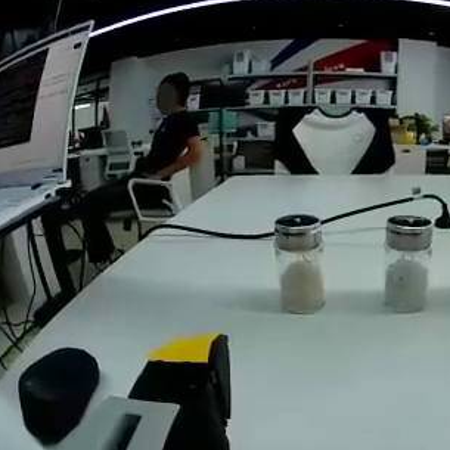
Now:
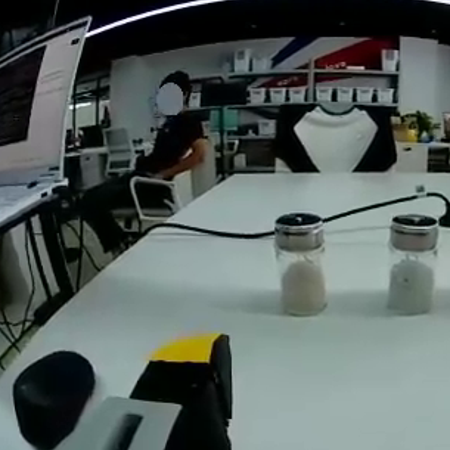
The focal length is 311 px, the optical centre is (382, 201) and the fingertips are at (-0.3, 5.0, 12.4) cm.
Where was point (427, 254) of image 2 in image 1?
[421, 254]
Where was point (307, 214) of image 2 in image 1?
[306, 215]
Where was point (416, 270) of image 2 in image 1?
[411, 270]
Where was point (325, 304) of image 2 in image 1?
[323, 303]
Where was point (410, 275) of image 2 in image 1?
[405, 274]
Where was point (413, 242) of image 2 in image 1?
[408, 242]
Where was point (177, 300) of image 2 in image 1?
[178, 299]
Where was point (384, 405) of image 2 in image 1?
[377, 400]
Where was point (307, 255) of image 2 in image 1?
[306, 256]
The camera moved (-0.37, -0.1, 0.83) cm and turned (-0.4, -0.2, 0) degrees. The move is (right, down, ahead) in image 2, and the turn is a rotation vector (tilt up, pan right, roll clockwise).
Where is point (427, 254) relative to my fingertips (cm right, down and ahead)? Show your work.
In image 1: (421, 254)
Lens distortion: small
With the camera's turn undone = (421, 254) rotated by (0.4, 0.2, 0) degrees = (422, 252)
Disparity in x = 422 - 427 = -5 px, too small to triangulate
Estimated depth: about 27.7 cm
Right of the camera = (x - centre x) * depth / focal length = (427 - 382) * 27.7 / 311 = 4.0 cm
Down from the camera = (y - centre y) * depth / focal length = (254 - 201) * 27.7 / 311 = 4.7 cm
Offset = (right, down, depth) - fingertips = (4.0, 4.7, 27.7) - (-0.3, 5.0, 12.4) = (4.3, -0.3, 15.3) cm
Is that point where the fingertips would close? no
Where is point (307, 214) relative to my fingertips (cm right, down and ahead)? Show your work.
In image 1: (306, 215)
Lens distortion: small
With the camera's turn undone = (306, 215) rotated by (0.4, 0.2, 0) degrees = (307, 213)
Disparity in y = 213 - 214 = -1 px, too small to triangulate
Estimated depth: about 28.9 cm
Right of the camera: about -7.2 cm
Down from the camera: about 1.2 cm
Offset = (right, down, depth) - fingertips = (-7.2, 1.2, 28.9) - (-0.3, 5.0, 12.4) = (-6.9, -3.8, 16.5) cm
Is that point where the fingertips would close? no
